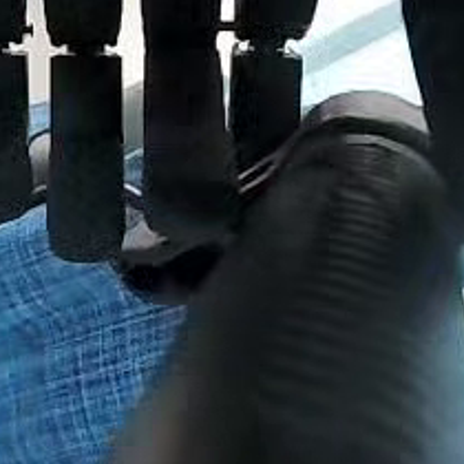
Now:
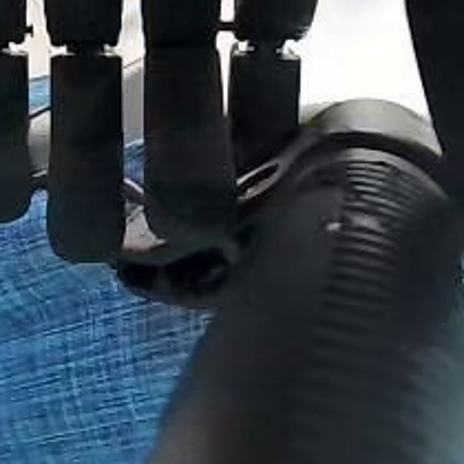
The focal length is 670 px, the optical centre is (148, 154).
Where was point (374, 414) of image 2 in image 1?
on the gripper
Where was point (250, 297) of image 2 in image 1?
on the gripper
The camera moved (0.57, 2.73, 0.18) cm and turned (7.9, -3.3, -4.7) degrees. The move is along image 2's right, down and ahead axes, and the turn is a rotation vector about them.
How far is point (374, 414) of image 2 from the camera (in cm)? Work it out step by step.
Same point in image 1: it moves with the camera, so can't triangulate
Estimated depth ≈ 5.6 cm
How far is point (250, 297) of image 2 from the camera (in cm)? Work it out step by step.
Same point in image 1: it moves with the camera, so can't triangulate
Estimated depth ≈ 7.2 cm
